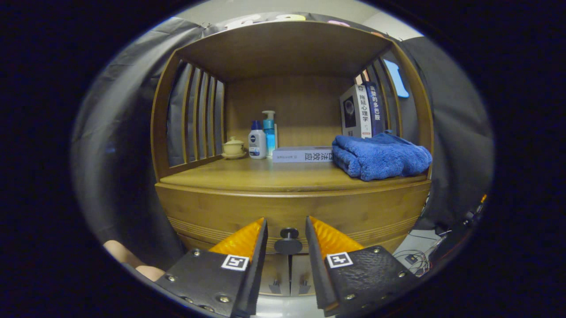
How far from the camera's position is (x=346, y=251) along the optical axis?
7.5 cm

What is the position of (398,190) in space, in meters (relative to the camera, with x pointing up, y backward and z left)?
(-0.045, -0.173, -0.173)

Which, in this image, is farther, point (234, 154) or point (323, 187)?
point (234, 154)

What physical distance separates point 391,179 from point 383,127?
0.216 metres

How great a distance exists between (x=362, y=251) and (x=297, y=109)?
0.529 metres

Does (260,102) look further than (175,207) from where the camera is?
Yes

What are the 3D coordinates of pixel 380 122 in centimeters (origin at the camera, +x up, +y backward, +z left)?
(13.2, -31.6, -25.1)

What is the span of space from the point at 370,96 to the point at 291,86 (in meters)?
0.303

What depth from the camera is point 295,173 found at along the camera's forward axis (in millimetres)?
260

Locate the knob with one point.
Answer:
(288,240)

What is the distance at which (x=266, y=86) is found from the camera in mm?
488

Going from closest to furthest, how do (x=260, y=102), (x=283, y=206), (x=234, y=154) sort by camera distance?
(x=283, y=206), (x=234, y=154), (x=260, y=102)

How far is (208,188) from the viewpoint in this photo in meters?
0.204

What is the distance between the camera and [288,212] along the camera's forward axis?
0.186 metres

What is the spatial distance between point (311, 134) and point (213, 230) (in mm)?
458

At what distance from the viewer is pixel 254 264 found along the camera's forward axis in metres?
0.065

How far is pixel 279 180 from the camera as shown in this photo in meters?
0.220

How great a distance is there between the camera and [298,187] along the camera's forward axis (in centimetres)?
19.3
